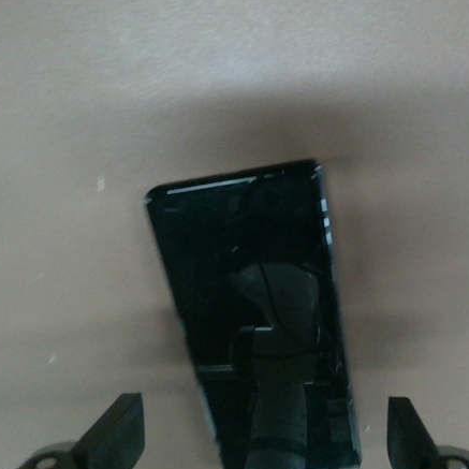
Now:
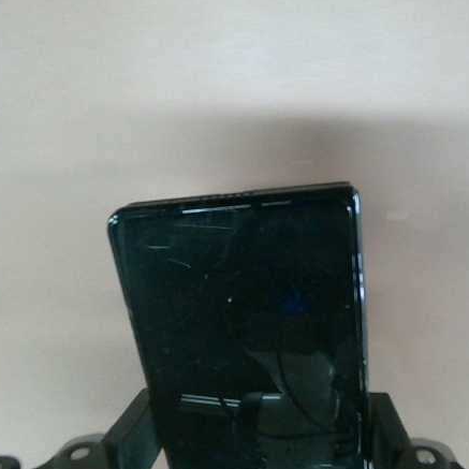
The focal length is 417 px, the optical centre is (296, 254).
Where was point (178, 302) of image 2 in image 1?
moved
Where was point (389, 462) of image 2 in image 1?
on the gripper
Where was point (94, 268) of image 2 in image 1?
out of view
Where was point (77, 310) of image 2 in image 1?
out of view
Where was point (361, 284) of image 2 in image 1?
moved
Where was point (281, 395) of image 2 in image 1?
moved
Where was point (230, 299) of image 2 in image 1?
moved
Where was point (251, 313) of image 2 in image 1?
moved
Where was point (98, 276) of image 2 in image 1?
out of view
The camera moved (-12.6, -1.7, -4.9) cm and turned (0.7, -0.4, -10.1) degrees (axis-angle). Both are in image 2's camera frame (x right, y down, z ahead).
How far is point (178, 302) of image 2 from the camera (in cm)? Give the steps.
Same point in image 1: it moved, so can't triangulate
Depth by eye ~ 12.2 cm
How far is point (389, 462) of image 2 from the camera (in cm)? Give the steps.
Same point in image 1: it moves with the camera, so can't triangulate
Depth by eye ~ 11.7 cm
